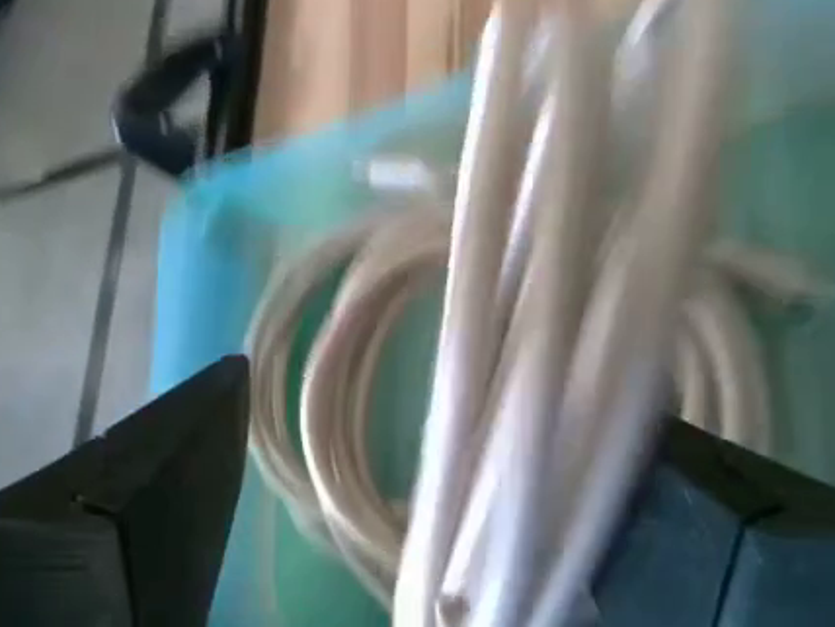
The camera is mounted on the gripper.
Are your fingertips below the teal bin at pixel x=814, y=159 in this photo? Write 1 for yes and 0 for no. 1.
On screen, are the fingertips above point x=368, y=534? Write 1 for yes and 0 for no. 1.
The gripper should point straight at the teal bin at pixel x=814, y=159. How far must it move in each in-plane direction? Right by 0.133m and up by 0.025m.
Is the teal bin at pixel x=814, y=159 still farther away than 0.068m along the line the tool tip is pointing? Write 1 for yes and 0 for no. 1
